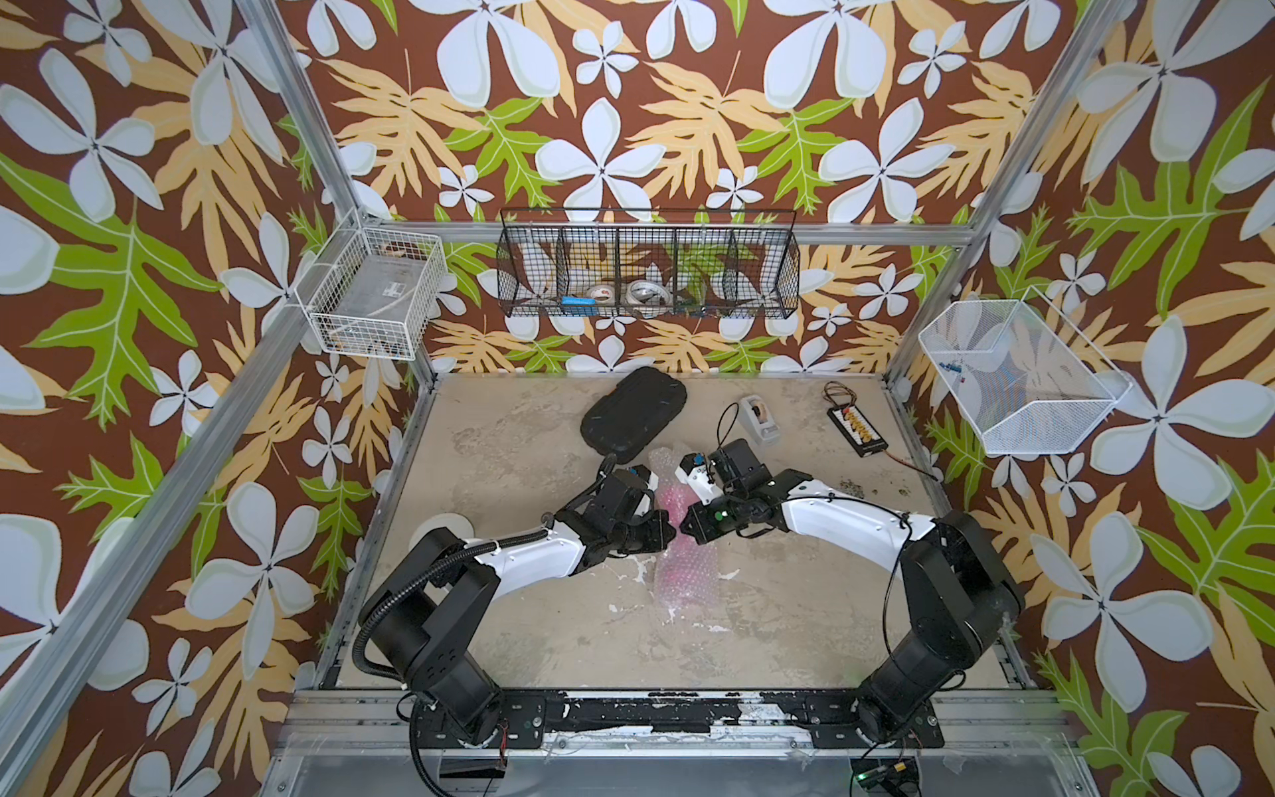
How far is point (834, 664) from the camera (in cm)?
82.0
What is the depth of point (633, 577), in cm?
90.9
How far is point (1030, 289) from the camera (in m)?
0.827
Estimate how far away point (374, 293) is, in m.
0.869
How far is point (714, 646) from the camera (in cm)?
82.7
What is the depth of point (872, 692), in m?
0.655
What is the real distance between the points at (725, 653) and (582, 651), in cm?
24.2
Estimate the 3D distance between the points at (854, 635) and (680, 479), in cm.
40.2
